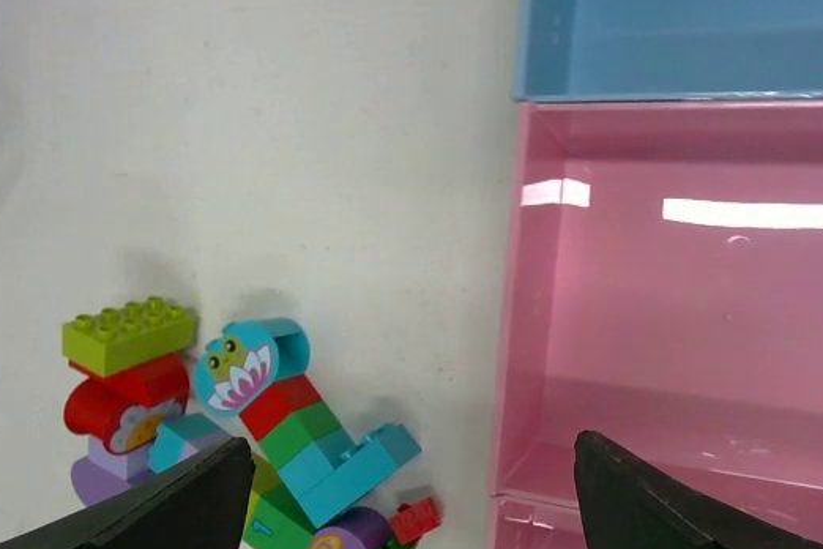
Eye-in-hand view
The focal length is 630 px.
[request] Estimate how far the pink plastic bin at (719, 308) sits to the left or right of the gripper tips. (in mm) A rough figure will do.
[reply] Should be 132 mm to the right.
[request] Tell me the along-axis distance from the gripper's tips to the yellow-green brick at (106, 343). (in mm) A rough figure will do.
[reply] Roughly 135 mm ahead of the tips.
[request] What's the along-axis gap between the gripper tips and the pink plastic bin at (719, 308) (mm)? A rough figure will do.
[reply] 114 mm from the fingertips.
[request] The yellow-green brick at (106, 343), left of the hand or right of it?
[reply] left
